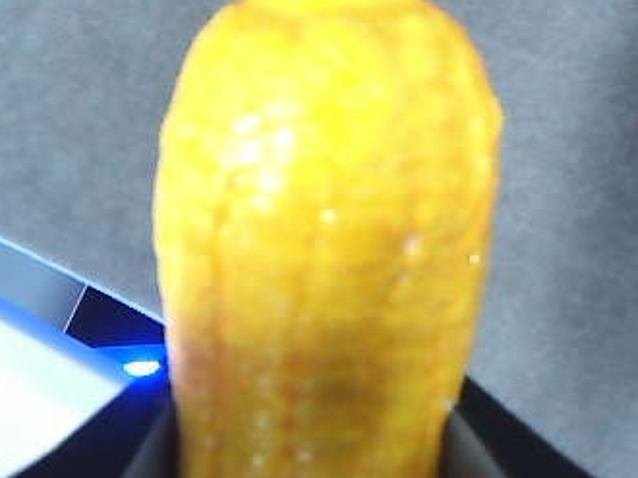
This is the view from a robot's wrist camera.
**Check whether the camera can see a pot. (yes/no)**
no

**For this image, determine the depth of the corn located at (329, 289). (in cm)**
9 centimeters

